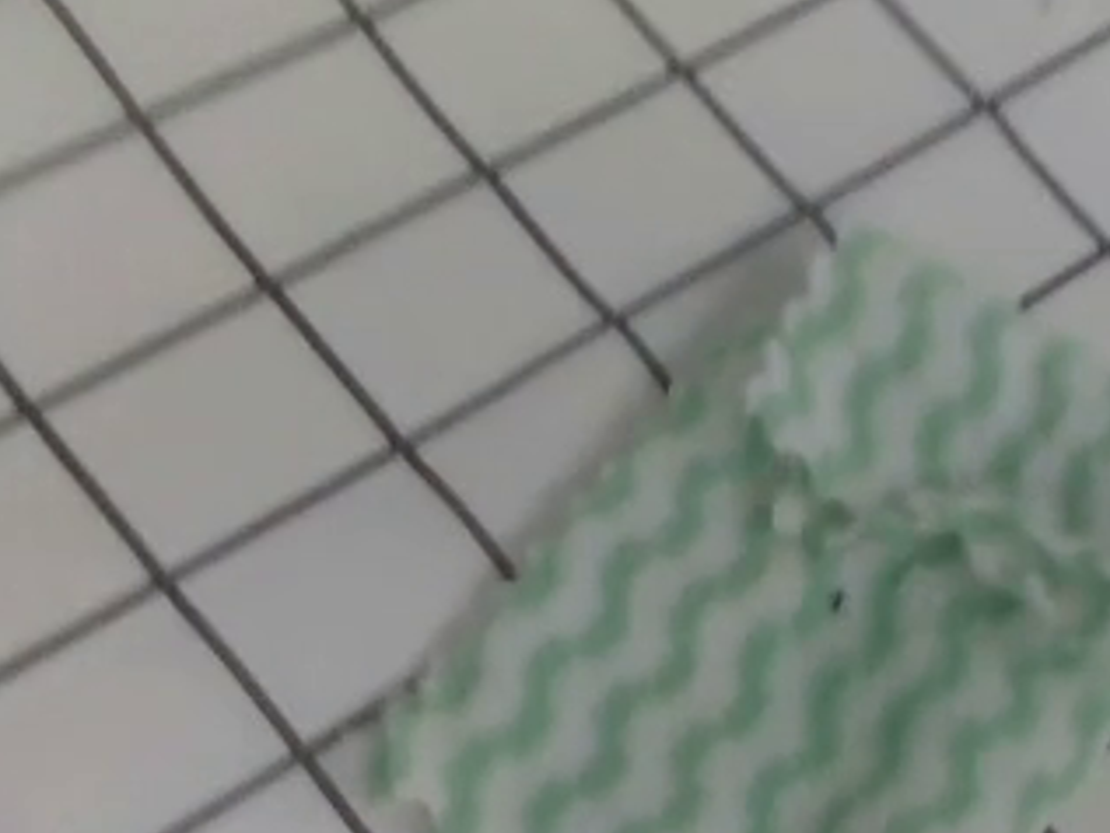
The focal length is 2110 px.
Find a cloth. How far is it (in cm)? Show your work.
Pixel: (814, 659)
Edge pixels: (618, 463), (1037, 829)
Size in the image = √((1037 - 618)² + (829 - 463)²) = 556 px
True size ≈ 10.1 cm
Depth = focal length × true size / size in the image = 2110 × 10.1 / 556 = 38.3 cm
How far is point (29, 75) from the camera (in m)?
0.396
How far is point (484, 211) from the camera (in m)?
0.403
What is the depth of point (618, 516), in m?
0.380
